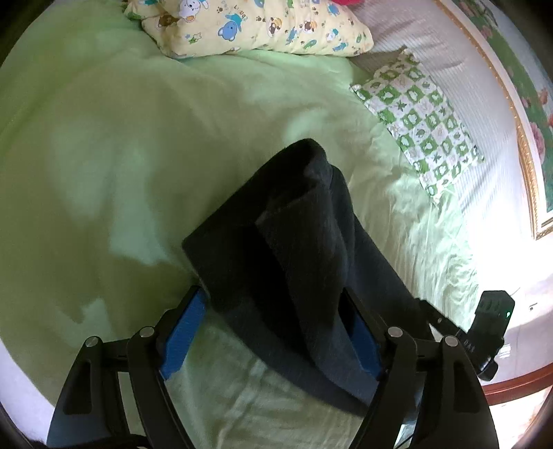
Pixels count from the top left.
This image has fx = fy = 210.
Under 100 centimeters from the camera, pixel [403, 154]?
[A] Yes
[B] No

A

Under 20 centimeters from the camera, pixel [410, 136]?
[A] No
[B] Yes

A

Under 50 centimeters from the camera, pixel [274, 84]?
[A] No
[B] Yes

B

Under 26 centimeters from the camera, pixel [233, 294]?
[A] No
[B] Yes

B

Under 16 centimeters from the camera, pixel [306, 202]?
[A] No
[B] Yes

B

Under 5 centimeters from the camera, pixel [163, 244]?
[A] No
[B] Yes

A

